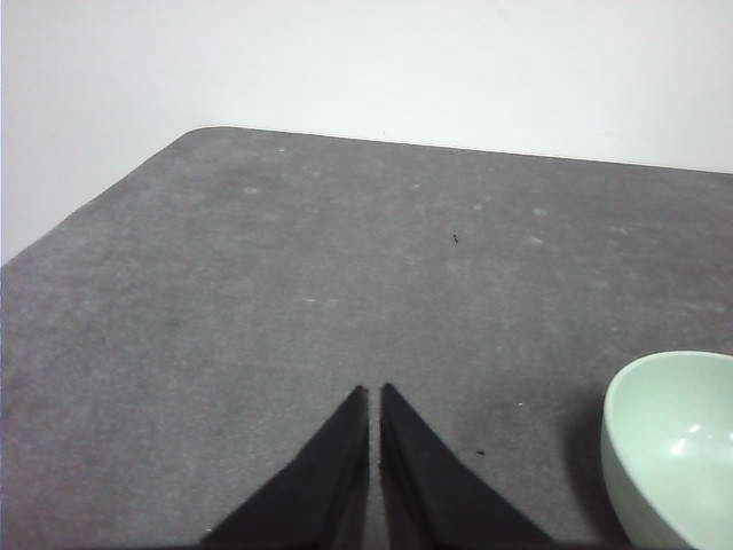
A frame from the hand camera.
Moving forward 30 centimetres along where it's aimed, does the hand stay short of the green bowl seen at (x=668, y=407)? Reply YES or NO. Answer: NO.
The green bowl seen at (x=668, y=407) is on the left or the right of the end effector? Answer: The green bowl seen at (x=668, y=407)? right.
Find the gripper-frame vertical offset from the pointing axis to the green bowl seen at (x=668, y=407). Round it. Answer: Approximately 9 centimetres down.
